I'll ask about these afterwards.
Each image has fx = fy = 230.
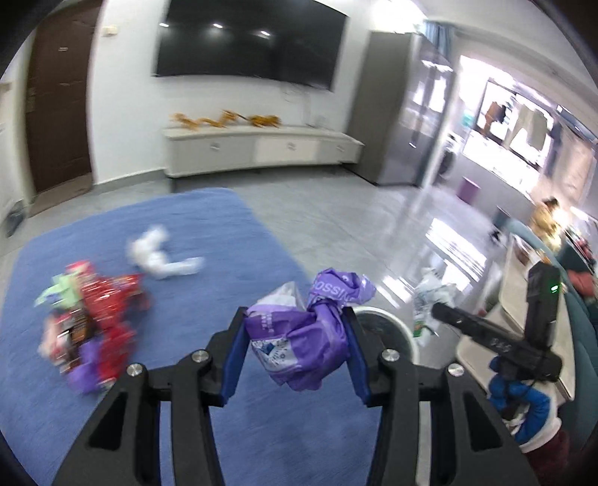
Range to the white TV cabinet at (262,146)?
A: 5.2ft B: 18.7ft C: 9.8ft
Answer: A
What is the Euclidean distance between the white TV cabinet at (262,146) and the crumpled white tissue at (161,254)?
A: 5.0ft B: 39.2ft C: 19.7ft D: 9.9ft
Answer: A
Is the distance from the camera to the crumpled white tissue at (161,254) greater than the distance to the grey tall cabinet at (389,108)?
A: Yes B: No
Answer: B
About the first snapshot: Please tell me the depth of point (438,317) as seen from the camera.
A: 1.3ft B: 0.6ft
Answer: B
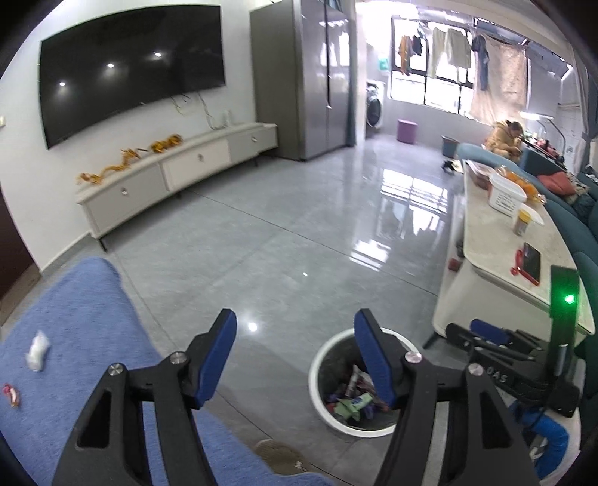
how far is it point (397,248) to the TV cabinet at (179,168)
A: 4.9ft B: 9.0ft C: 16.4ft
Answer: A
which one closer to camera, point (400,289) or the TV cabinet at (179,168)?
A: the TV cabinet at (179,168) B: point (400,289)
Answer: B
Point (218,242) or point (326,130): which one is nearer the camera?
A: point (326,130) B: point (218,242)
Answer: B
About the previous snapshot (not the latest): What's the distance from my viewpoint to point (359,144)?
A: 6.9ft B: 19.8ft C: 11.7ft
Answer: A
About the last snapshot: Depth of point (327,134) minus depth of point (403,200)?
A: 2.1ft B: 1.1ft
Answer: A
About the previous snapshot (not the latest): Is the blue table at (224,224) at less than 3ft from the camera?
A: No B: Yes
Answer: B
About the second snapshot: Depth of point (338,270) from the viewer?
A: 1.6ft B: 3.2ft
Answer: B
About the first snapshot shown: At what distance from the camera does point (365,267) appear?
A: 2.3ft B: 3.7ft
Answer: B
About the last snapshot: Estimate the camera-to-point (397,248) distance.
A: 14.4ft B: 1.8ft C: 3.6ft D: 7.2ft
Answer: C
